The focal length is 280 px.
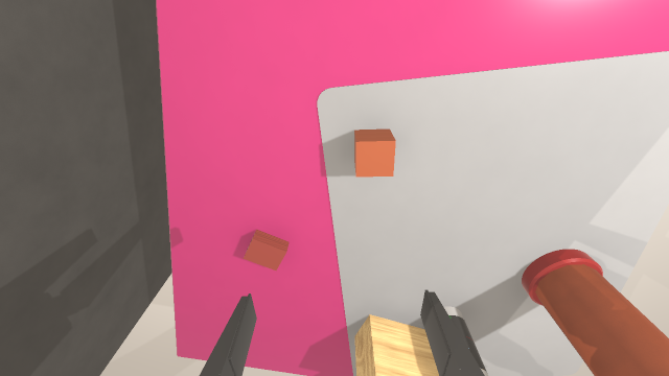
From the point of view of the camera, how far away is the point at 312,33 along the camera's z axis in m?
0.253

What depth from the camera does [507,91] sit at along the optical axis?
27.2 cm

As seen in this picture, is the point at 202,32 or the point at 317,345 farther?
the point at 317,345

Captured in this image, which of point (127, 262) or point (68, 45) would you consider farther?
point (127, 262)

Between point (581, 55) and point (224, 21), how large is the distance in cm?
32.4

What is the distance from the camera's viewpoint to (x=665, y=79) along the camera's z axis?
264 millimetres

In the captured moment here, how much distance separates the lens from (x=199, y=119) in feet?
0.959

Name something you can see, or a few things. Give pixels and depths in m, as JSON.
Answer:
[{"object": "block", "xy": [374, 153], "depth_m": 0.266}]

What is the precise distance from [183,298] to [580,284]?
1.717 ft

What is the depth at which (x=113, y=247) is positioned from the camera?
1.386ft

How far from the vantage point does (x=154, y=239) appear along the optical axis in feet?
1.770

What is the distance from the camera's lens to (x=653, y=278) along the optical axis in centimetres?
124.1

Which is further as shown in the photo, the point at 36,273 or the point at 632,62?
the point at 36,273

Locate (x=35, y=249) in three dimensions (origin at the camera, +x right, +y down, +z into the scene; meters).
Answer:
(-0.313, 0.064, 0.295)

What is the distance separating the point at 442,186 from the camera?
12.73 inches

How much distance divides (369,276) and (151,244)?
0.418 m

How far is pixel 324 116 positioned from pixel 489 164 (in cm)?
18.7

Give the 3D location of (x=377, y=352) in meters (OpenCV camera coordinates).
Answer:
(0.059, 0.223, 0.383)
